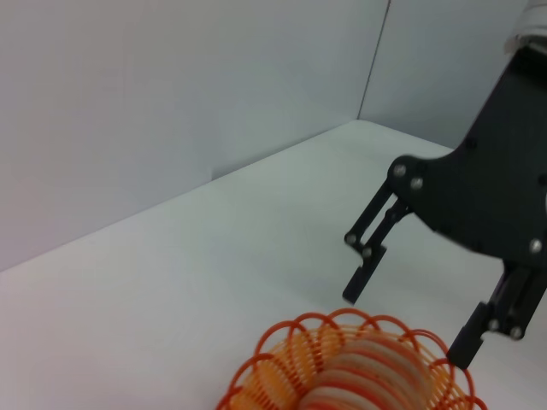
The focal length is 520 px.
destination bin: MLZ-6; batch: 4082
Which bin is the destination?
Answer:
MLZ-6
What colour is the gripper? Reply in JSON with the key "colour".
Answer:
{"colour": "black"}
Given the spot at (167,328) and the spot at (273,215), return the one farther from the camera.
Answer:
the spot at (273,215)
Depth estimate for the spot at (367,376), please. In cm, please.
Answer:
29 centimeters
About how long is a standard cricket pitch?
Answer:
About 20 metres
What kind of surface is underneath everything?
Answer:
A plain white surface
How much distance lies between the pale wall at (170,102) and the basket at (255,376), point to point in cm?
Answer:
28 centimeters
Camera distance of the basket at (255,376) in cm?
Answer:
30 centimeters
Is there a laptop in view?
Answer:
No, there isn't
